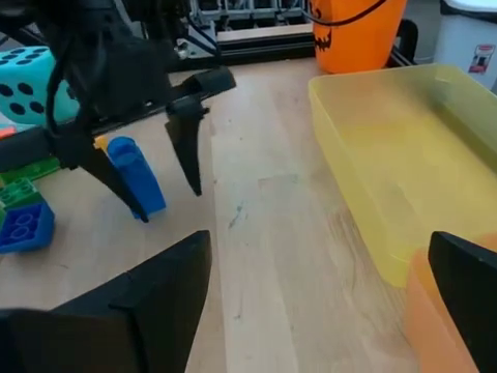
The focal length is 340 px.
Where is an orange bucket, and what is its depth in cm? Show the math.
Pixel: (355, 32)
Edge pixels: (314, 36), (395, 36)
Size in the image = 395 − 314 = 81 px
True size ≈ 11.7 cm
Distance from the camera = focal length × true size ÷ size in the image = 340 × 11.7 ÷ 81 = 49.1 cm
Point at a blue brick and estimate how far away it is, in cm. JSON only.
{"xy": [28, 224], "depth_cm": 28.8}
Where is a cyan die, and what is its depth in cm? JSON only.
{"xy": [17, 70], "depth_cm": 39.1}
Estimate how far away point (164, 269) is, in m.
0.08
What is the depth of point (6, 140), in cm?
22.1
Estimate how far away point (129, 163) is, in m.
0.28
